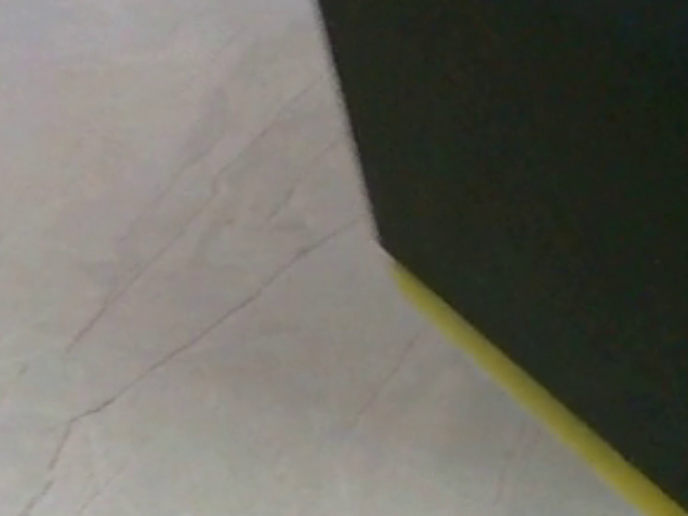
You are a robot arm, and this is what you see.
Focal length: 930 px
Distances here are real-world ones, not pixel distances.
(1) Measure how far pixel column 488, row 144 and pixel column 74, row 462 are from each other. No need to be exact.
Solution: 0.14 m
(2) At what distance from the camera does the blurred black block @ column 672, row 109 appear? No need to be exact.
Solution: 0.05 m
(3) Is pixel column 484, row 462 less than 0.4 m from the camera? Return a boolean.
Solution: True
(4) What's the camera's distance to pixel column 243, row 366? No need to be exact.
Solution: 0.18 m
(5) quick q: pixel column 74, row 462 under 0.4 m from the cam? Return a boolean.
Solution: True
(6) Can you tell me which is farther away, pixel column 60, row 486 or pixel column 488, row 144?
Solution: Pixel column 60, row 486
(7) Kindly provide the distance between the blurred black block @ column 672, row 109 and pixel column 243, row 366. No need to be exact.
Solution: 0.14 m
